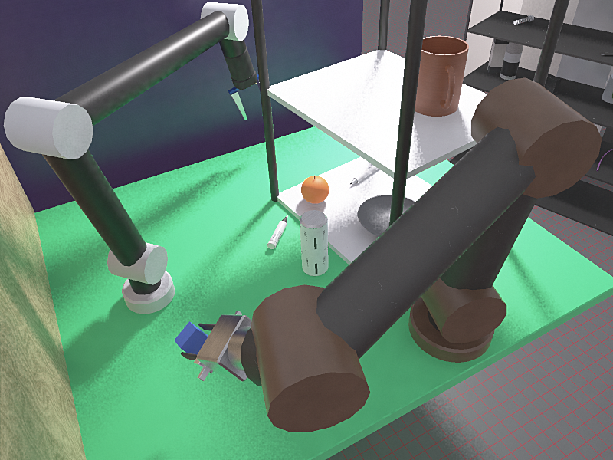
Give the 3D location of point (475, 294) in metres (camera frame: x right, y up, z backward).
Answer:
(0.257, -0.097, -0.762)

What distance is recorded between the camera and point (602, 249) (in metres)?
1.983

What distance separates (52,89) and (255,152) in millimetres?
505

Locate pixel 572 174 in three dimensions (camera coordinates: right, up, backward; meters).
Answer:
(0.332, 0.070, -0.627)

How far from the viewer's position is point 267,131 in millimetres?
1071

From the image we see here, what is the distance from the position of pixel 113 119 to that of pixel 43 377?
761mm

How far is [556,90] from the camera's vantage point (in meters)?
2.016

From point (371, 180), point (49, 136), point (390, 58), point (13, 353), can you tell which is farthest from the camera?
point (371, 180)

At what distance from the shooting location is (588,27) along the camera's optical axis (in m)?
1.980

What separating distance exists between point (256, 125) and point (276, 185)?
1.217 feet

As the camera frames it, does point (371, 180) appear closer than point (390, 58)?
No

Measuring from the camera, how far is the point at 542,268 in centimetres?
99.9

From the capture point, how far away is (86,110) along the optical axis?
0.689 metres

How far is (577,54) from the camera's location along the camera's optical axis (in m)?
1.795

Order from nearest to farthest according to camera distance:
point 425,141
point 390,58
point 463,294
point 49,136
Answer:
point 49,136 < point 463,294 < point 425,141 < point 390,58

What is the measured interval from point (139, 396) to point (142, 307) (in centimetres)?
17.4

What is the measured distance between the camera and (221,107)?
1381 mm

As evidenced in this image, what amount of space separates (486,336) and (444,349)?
79 mm

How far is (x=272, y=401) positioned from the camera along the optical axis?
496mm

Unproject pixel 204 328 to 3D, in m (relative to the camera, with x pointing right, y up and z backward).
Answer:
(-0.155, -0.150, -0.762)

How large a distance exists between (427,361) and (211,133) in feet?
2.912

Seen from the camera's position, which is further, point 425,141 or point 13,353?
point 425,141

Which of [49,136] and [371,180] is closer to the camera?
[49,136]
